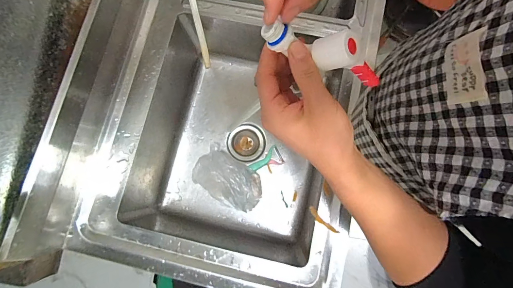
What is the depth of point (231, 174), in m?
0.731
